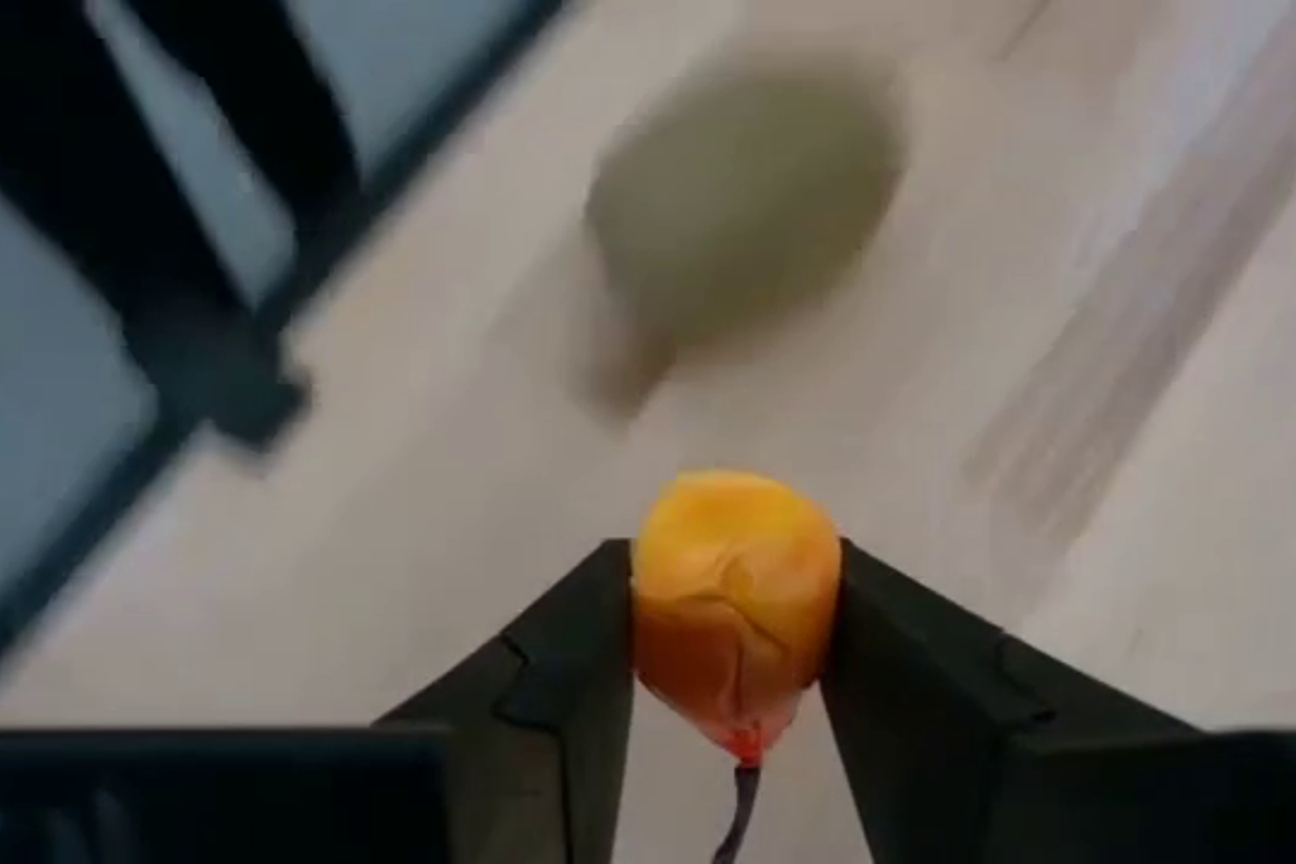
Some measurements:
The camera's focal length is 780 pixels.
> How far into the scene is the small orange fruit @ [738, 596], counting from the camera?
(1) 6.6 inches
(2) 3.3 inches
2
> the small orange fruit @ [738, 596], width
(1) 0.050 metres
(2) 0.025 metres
2
